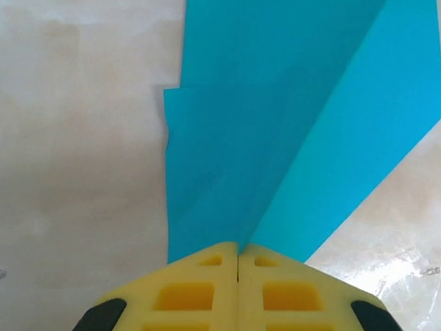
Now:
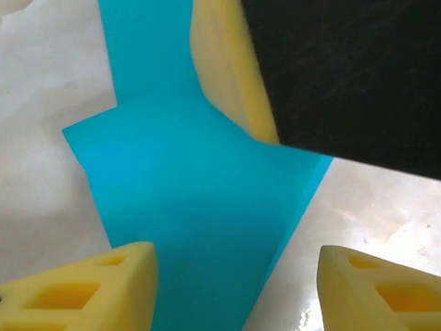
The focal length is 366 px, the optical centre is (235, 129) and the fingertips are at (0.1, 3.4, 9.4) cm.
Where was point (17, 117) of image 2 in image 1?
[135, 43]
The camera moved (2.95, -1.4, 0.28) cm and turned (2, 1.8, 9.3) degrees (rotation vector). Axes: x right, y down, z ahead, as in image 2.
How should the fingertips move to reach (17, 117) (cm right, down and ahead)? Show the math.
Match in image 1: (135, 43)
Lens distortion: small
Without the rotation = (135, 43) rotated by (-2, -1.8, -9.3) degrees = (112, 74)
Shift in x = 112 − 17 = 95 px
Pixels from centre = 112 − 235 = -123 px
Depth = (focal length × move right − pixels from centre × move ahead) / shift = (366 × 2.95 − (-123) × 0.28) / 95 = (1079.7 − (-34.44)) / 95 = 1114.14 / 95 = 11.7 cm
Right of the camera = (x − centre x) × depth / focal length = (17 − 235) × 11.7 / 366 = -7.0 cm
Down from the camera = (y − centre y) × depth / focal length = (117 − 129) × 11.7 / 366 = -0.4 cm
From the fingertips = (right, down, depth) − fingertips = (-7.0, -0.4, 11.7) − (0.1, 3.4, 9.4) = (-7.1, -3.8, 2.3) cm
Would the fingertips close on that exact spot? no
